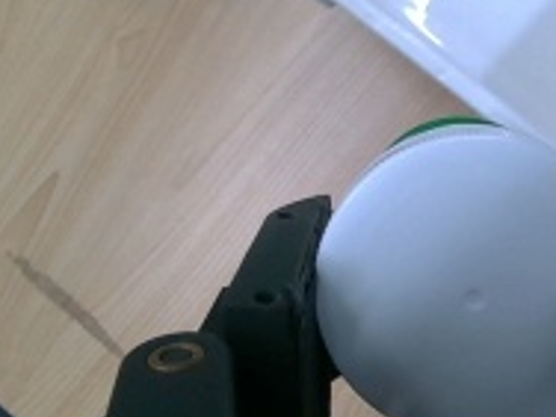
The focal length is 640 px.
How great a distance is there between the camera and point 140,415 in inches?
2.59

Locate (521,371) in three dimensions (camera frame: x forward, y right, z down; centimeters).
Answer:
(8.4, 3.4, 2.3)

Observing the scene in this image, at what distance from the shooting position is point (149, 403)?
6.8cm

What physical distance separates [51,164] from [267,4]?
0.443 ft

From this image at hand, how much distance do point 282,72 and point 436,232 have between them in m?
0.229

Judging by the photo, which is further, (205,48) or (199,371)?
(205,48)

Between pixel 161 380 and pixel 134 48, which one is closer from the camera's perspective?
pixel 161 380

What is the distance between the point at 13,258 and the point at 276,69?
6.72 inches

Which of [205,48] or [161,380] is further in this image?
[205,48]

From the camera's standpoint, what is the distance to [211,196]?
320mm

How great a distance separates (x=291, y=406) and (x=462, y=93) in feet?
0.348

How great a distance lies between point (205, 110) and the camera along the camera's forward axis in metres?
0.316

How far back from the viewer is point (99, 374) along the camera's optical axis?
351mm

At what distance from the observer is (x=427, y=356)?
0.283 feet

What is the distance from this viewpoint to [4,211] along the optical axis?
14.05 inches

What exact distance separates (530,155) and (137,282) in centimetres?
28.0

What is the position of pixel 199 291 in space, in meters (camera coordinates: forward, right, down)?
(0.328, -0.037, 0.041)

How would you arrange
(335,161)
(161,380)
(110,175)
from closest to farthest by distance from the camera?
(161,380)
(335,161)
(110,175)

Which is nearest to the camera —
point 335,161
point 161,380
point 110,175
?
point 161,380

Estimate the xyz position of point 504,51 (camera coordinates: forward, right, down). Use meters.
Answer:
(0.269, 0.098, -0.068)

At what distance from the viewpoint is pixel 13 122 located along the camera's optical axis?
0.349 meters

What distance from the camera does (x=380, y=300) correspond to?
8.7cm
